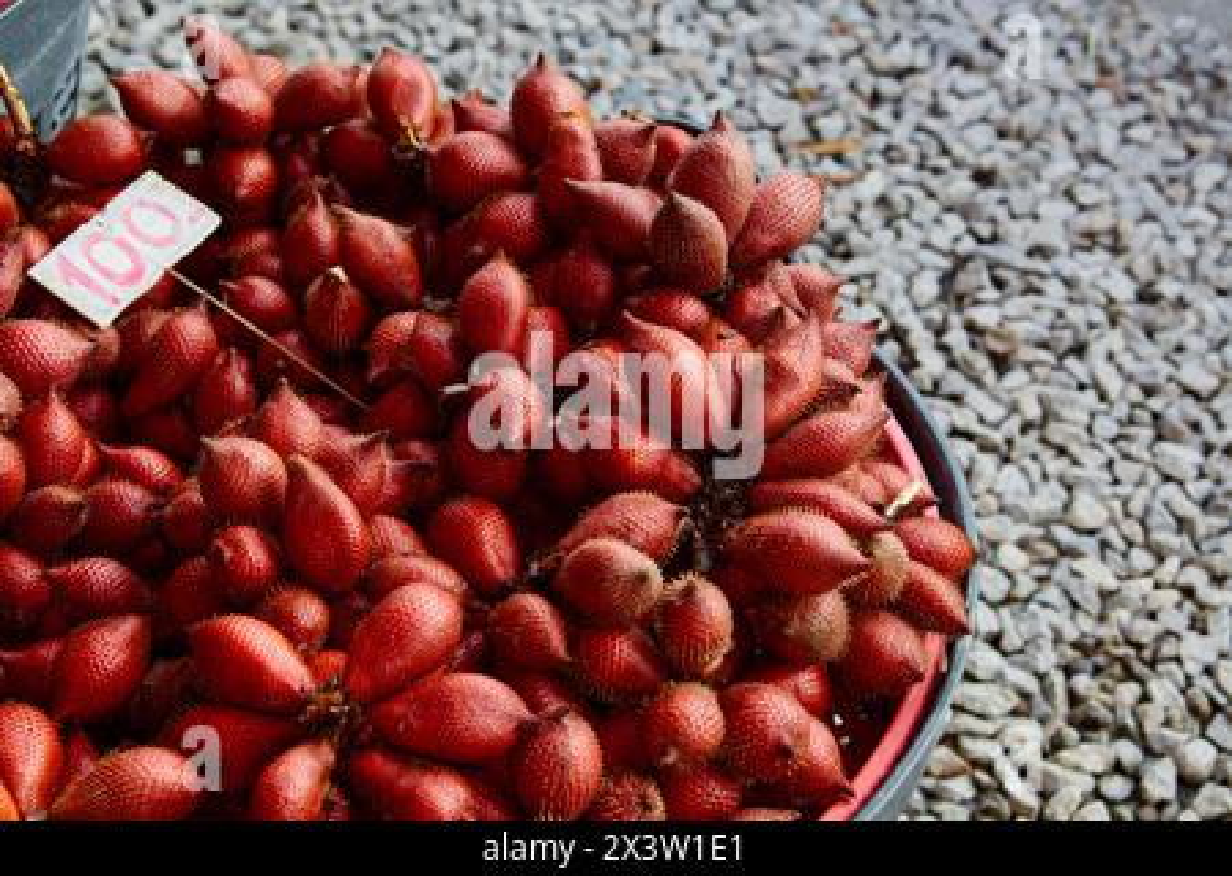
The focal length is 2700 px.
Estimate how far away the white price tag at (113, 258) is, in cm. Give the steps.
Endpoints: (62, 302), (187, 192)
Actual size ~ 7.2 cm
Size in the image = sqrt((187 - 62)**2 + (302 - 192)**2) = 167 px
Distance from the camera = focal length * actual size / size in the image = 2700 * 7.2 / 167 = 116.4 cm
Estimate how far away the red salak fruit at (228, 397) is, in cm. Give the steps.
Endpoints: (223, 350), (223, 430)
Actual size ~ 3.3 cm
Size in the image = 430 - 350 = 80 px
Distance from the camera = focal length * actual size / size in the image = 2700 * 3.3 / 80 = 111.4 cm
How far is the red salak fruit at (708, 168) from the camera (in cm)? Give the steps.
Endpoints: (679, 159), (747, 218)
Actual size ~ 3.8 cm
Size in the image = sqrt((747 - 679)**2 + (218 - 159)**2) = 90 px
Distance from the camera = focal length * actual size / size in the image = 2700 * 3.8 / 90 = 114.0 cm
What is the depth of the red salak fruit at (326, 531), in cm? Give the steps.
Endpoints: (319, 466), (320, 589)
Actual size ~ 4.7 cm
Size in the image = sqrt((320 - 319)**2 + (589 - 466)**2) = 123 px
Distance from the camera = focal length * actual size / size in the image = 2700 * 4.7 / 123 = 103.2 cm
